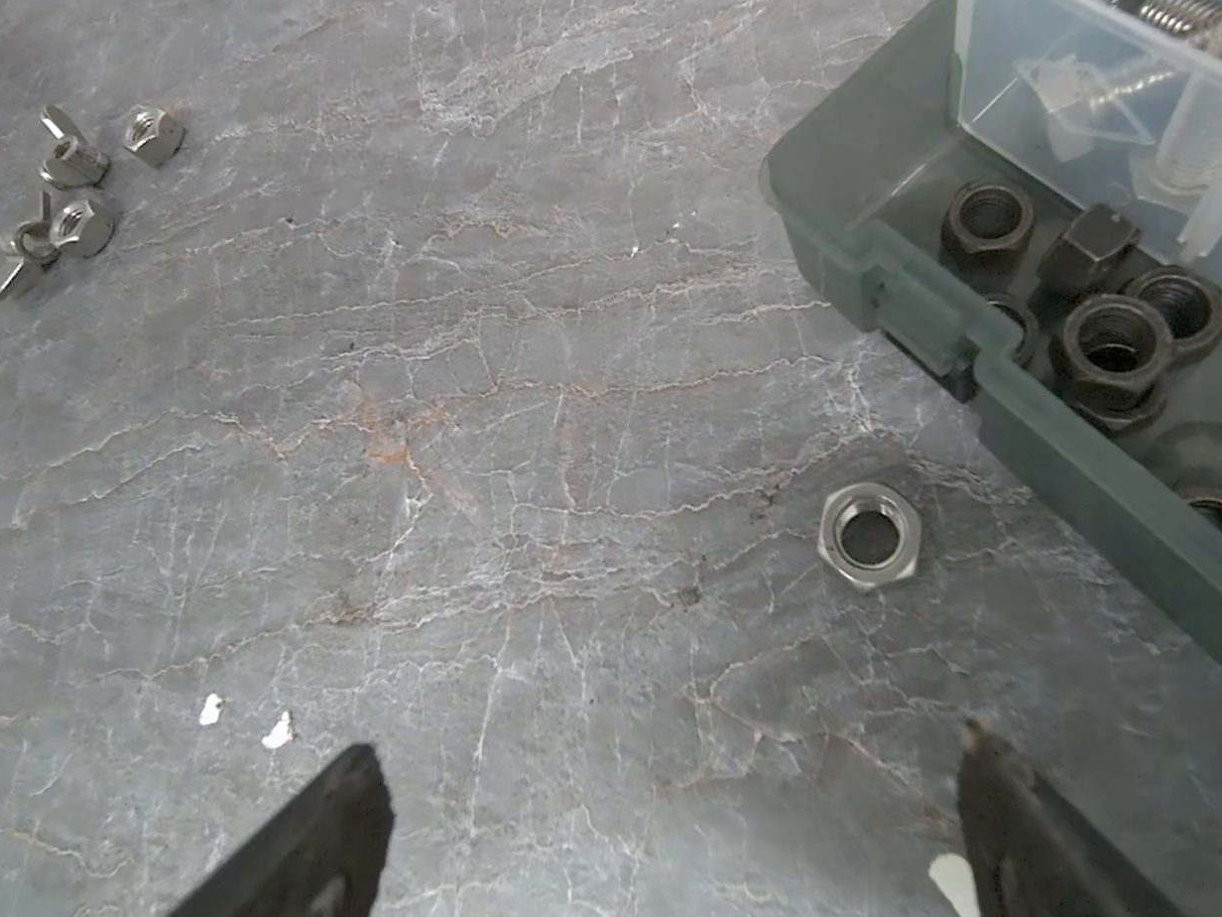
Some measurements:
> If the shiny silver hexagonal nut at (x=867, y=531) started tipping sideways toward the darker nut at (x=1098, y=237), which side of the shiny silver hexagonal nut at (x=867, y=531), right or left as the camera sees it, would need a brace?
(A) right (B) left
(A) right
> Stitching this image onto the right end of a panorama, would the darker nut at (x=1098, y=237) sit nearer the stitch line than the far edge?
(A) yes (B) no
(B) no
